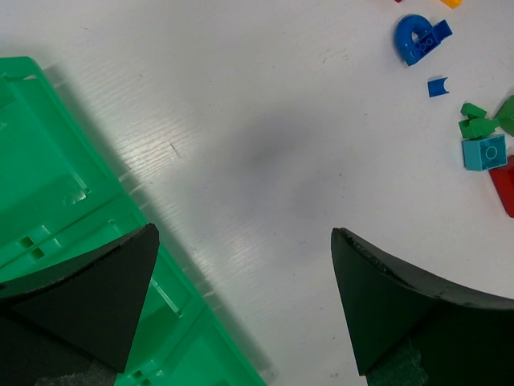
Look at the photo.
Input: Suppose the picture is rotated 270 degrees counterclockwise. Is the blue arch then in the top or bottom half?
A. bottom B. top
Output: A
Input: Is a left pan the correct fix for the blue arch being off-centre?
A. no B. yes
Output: A
